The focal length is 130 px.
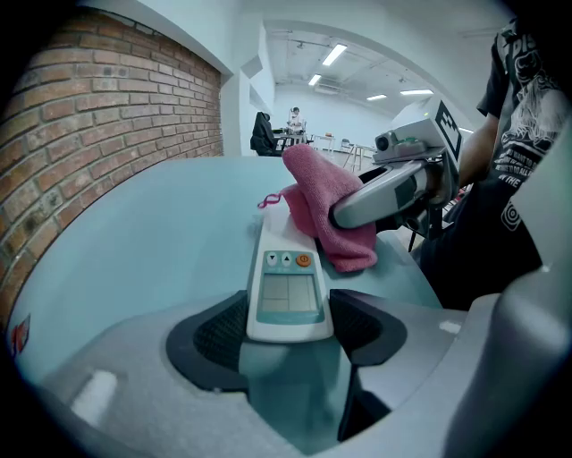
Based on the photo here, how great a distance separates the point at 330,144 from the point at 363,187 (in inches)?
177.87

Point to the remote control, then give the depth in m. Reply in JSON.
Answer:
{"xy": [286, 287], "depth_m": 0.096}

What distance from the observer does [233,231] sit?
0.164m

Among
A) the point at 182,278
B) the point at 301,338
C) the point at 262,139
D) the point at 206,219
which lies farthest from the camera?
the point at 262,139

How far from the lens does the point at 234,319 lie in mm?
66

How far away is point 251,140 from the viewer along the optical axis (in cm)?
195.2

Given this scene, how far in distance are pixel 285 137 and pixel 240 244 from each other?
281.8 cm

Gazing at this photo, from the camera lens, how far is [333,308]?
82 mm

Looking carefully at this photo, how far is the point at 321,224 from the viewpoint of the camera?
0.112 m

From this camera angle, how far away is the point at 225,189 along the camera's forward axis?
0.259 m

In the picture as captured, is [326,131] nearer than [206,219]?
No

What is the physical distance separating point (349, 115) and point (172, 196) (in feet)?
17.058

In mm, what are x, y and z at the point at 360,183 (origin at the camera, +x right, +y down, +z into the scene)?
(66, -38, 115)

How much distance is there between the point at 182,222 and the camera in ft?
0.548

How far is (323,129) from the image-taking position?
377.7 cm

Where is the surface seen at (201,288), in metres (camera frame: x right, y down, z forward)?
(-0.078, 0.056, 0.101)

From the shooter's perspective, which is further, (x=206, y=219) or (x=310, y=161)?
(x=206, y=219)

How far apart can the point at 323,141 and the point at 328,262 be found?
4.676 m
